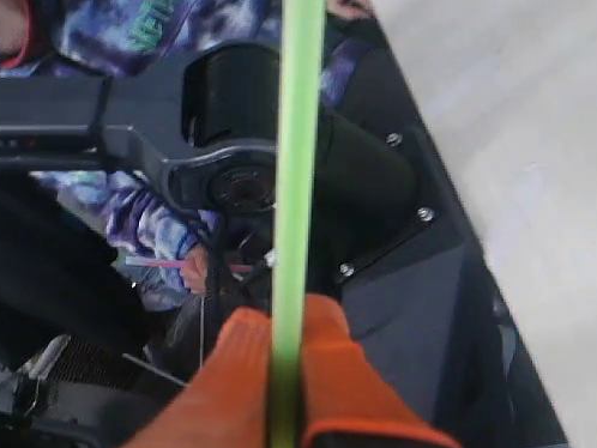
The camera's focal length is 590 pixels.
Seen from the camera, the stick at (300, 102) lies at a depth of 7.7cm.
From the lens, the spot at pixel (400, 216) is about 39.0cm away.
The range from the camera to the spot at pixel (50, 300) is 125.4cm.
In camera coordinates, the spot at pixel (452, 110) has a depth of 43.8cm.
